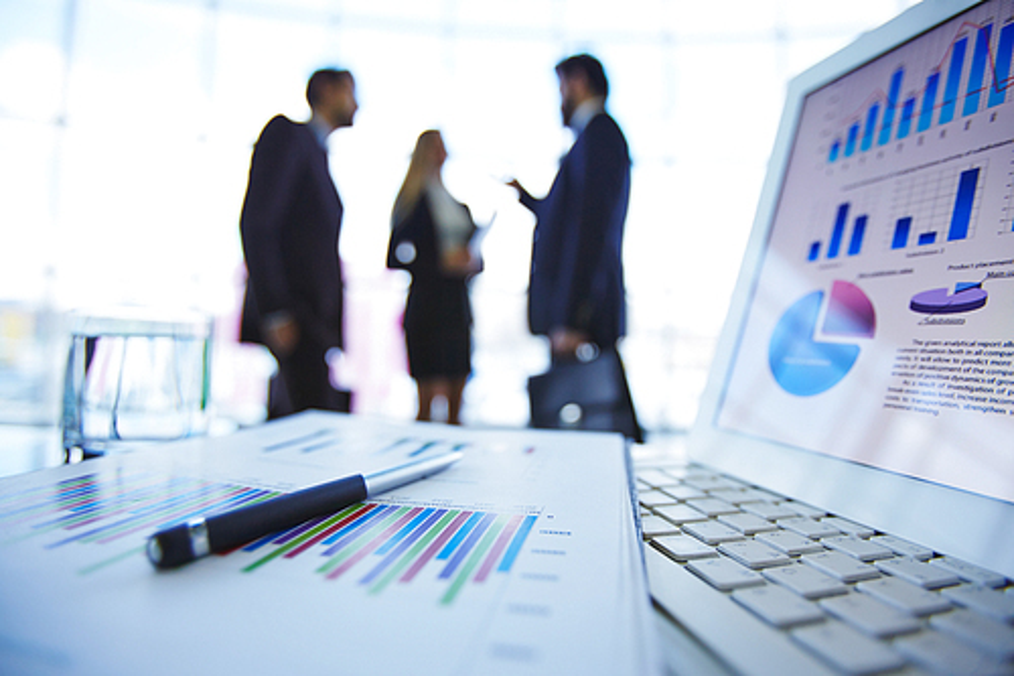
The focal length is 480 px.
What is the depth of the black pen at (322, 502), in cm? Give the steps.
Edge pixels: (145, 554), (461, 456)
True size across the line of sight ~ 17.3 cm
Size in the image = sqrt((461 - 145)**2 + (554 - 456)**2) = 331 px
Depth = focal length * true size / size in the image = 480 * 17.3 / 331 = 25.1 cm
